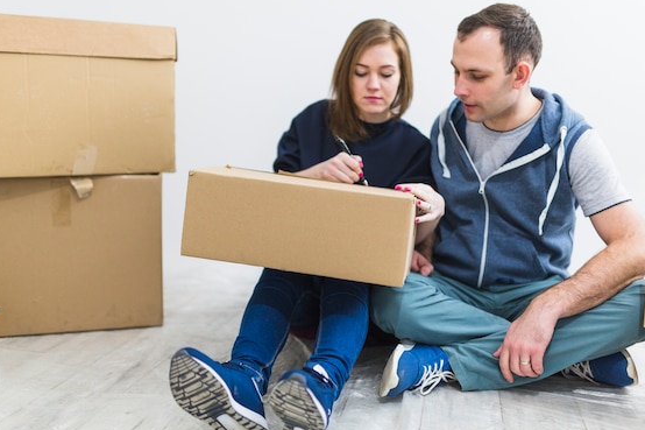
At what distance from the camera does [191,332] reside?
5.77ft

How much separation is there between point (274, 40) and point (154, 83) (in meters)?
0.62

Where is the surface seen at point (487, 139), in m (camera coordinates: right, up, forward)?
(0.32, 0.15, 1.54)

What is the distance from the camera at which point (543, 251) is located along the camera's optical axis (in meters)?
1.53

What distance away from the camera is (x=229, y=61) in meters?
2.22

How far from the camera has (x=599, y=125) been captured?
6.98 feet

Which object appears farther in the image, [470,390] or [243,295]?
[243,295]

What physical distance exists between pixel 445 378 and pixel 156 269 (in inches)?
26.5

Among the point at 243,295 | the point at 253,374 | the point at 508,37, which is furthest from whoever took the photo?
the point at 243,295

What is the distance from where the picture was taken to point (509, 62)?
4.80ft

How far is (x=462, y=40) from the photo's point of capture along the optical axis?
148cm

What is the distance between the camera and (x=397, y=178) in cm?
163

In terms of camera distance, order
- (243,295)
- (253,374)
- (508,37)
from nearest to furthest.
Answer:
(253,374) < (508,37) < (243,295)

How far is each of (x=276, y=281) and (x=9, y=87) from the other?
2.09ft

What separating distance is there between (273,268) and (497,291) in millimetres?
458

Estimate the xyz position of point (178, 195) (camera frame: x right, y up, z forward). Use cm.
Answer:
(-42, 6, 232)

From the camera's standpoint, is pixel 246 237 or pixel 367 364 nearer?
pixel 246 237

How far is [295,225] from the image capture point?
1.27m

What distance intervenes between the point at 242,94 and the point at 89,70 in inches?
27.0

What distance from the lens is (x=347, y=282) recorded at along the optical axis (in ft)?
4.72

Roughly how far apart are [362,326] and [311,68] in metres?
1.01

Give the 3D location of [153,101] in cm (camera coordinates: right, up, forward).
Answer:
(-35, 23, 165)

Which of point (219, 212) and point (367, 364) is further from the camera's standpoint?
point (367, 364)
